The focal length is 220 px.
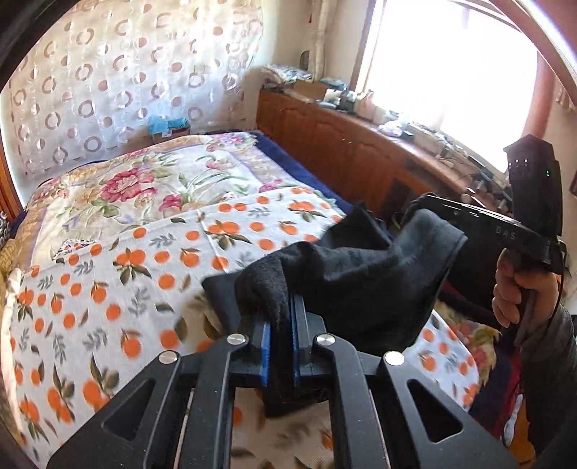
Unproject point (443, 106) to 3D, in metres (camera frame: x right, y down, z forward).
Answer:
(1.096, -0.923, 1.018)

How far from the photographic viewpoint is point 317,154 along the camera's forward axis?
151.8 cm

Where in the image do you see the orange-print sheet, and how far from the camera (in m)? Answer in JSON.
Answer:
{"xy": [119, 274], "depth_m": 0.214}

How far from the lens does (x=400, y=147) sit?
1.03m

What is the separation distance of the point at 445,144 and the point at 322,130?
851 mm

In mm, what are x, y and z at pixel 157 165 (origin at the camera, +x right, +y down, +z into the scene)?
(-577, -352, 874)

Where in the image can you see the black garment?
(353,274)

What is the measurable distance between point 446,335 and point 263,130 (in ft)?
6.78

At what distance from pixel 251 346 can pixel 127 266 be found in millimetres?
232

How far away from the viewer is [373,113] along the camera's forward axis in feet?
4.25

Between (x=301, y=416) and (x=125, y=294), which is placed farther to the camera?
(x=125, y=294)

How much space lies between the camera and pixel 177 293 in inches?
8.58

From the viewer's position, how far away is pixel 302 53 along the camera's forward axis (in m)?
1.57

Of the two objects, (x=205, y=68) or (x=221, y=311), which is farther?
(x=205, y=68)

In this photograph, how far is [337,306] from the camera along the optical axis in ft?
0.40

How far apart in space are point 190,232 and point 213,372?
0.25 metres

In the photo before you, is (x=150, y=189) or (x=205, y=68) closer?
(x=150, y=189)

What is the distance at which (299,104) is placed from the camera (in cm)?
147.8

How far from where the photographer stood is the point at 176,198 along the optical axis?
0.73 m
